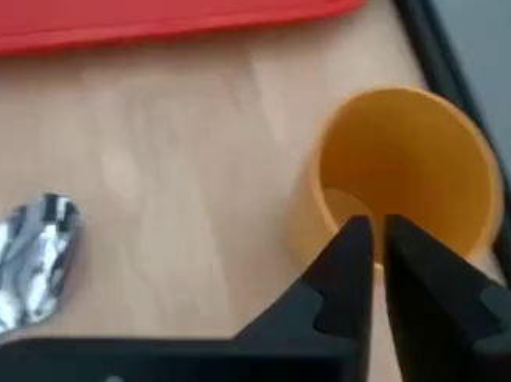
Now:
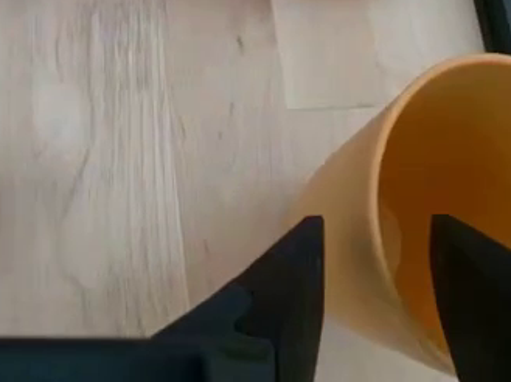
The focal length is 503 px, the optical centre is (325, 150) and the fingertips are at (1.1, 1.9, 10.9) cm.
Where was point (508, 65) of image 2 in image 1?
[395, 93]
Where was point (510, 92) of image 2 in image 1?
[405, 108]
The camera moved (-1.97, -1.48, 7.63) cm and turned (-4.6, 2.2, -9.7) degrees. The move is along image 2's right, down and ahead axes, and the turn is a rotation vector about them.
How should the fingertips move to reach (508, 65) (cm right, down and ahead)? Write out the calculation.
Match in image 1: (395, 93)
Lens distortion: small
With the camera's turn undone = (395, 93) rotated by (4.6, -2.2, 9.7) degrees = (388, 63)
Shift in x = 388 - 508 = -120 px
Pixels from centre = 388 - 325 = 63 px
Depth = (focal length * move right - pixels from centre * move ahead) / shift = (503 * (-1.97) - 63 * 7.63) / (-120) = (-990.91 - 480.69) / (-120) = -1471.6 / (-120) = 12.3 cm
Right of the camera = (x - centre x) * depth / focal length = (508 - 325) * 12.3 / 503 = 4.5 cm
Down from the camera = (y - centre y) * depth / focal length = (65 - 150) * 12.3 / 503 = -2.1 cm
Offset = (right, down, depth) - fingertips = (4.5, -2.1, 12.3) - (1.1, 1.9, 10.9) = (3.4, -4.0, 1.4) cm
Would closing now pinch that exact spot? no
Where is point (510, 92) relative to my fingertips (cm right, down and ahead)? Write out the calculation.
Match in image 1: (405, 108)
Lens distortion: small
With the camera's turn undone = (405, 108) rotated by (4.6, -2.2, 9.7) degrees = (395, 80)
Shift in x = 395 - 510 = -115 px
Pixels from centre = 395 - 325 = 70 px
Depth = (focal length * move right - pixels from centre * move ahead) / shift = (503 * (-1.97) - 70 * 7.63) / (-115) = (-990.91 - 534.1) / (-115) = -1525.01 / (-115) = 13.3 cm
Right of the camera = (x - centre x) * depth / focal length = (510 - 325) * 13.3 / 503 = 4.9 cm
Down from the camera = (y - centre y) * depth / focal length = (92 - 150) * 13.3 / 503 = -1.5 cm
Offset = (right, down, depth) - fingertips = (4.9, -1.5, 13.3) - (1.1, 1.9, 10.9) = (3.8, -3.4, 2.4) cm
Would closing now pinch that exact spot? no
